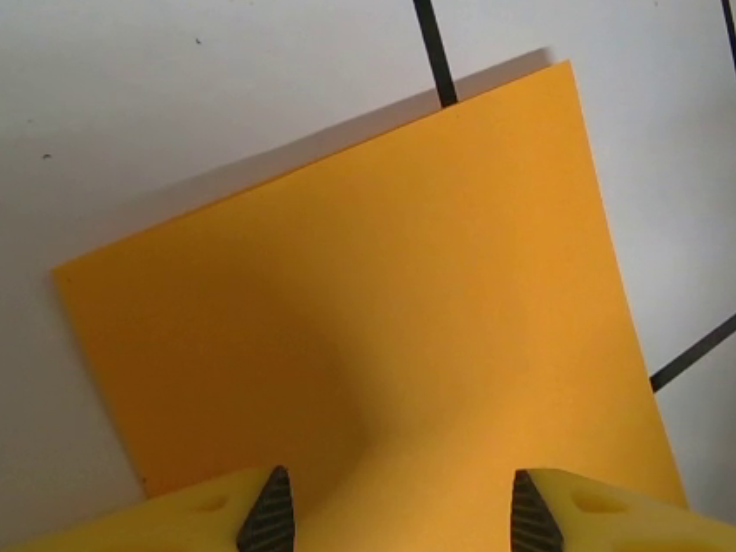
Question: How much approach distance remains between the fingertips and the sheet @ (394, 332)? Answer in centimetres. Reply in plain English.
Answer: 2.4 cm more.

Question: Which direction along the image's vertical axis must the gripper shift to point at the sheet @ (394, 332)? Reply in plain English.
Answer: Move up in the image.

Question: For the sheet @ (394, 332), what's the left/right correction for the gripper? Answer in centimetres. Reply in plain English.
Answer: Best guess: 0.1 cm to the left.

